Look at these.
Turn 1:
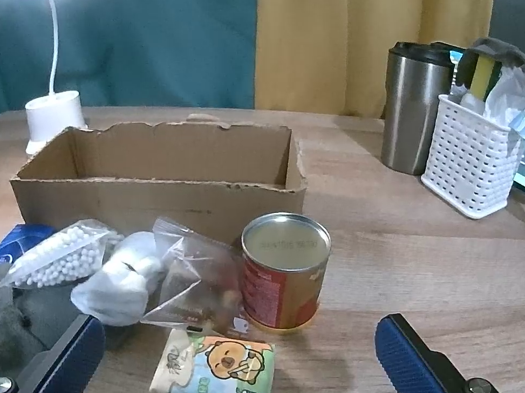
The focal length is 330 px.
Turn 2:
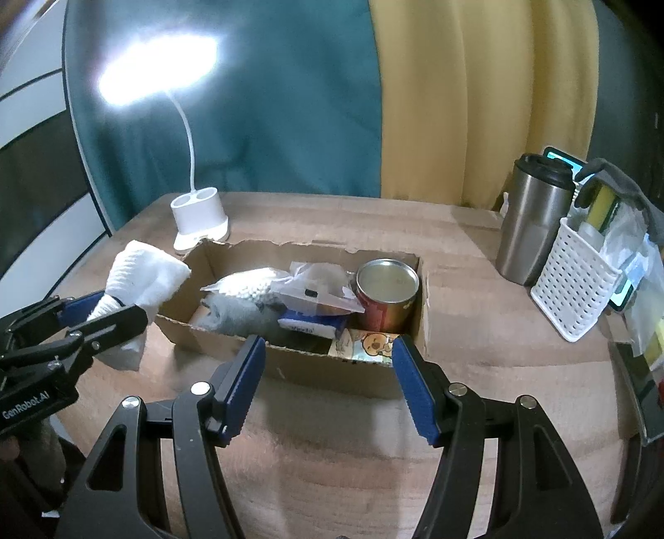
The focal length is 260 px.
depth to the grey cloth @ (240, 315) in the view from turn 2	19.2 cm.
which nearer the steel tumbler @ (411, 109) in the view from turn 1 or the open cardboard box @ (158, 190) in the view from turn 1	The open cardboard box.
